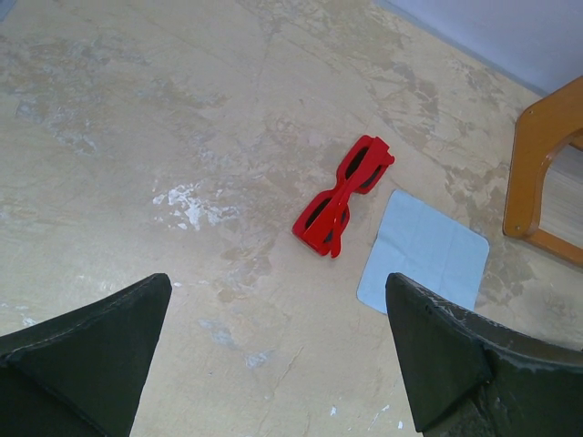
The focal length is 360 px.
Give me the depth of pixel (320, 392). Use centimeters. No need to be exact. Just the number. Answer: 33
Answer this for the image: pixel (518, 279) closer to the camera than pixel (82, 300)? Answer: nope
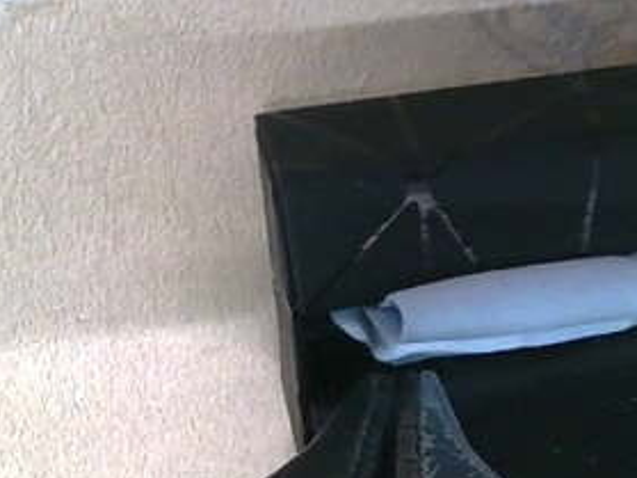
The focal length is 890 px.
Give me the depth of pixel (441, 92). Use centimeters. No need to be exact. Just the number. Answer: 14
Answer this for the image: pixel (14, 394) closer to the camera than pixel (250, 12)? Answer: nope
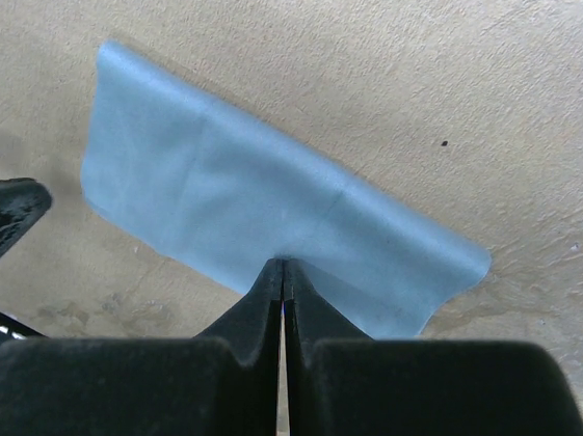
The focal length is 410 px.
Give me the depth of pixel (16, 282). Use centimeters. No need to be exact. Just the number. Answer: 19
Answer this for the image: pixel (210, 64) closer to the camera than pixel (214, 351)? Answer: nope
